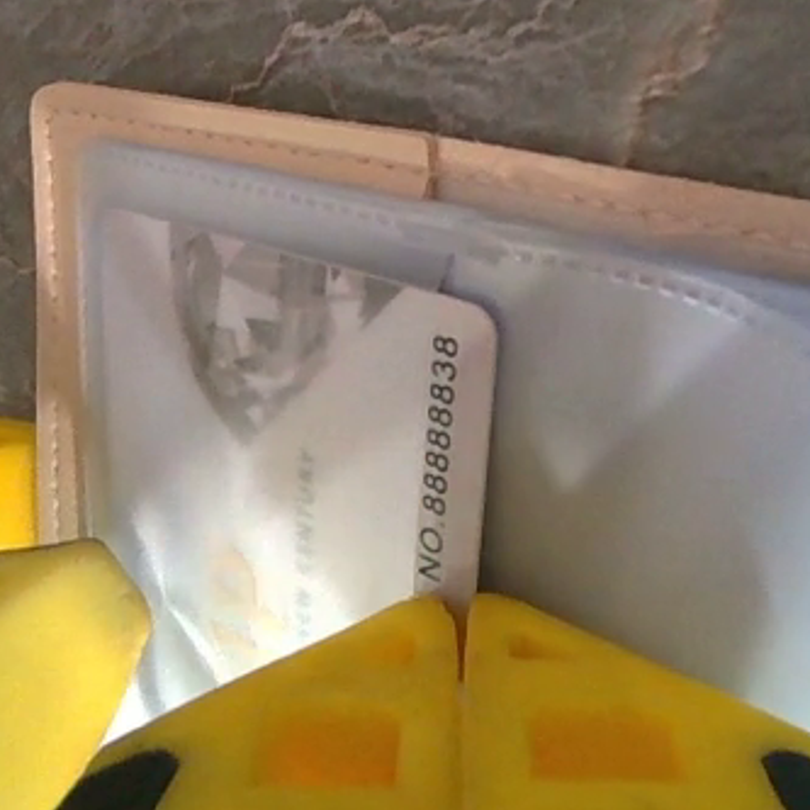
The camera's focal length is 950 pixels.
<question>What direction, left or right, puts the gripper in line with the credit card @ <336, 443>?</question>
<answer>left</answer>
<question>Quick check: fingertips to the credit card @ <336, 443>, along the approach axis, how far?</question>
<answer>12 mm</answer>
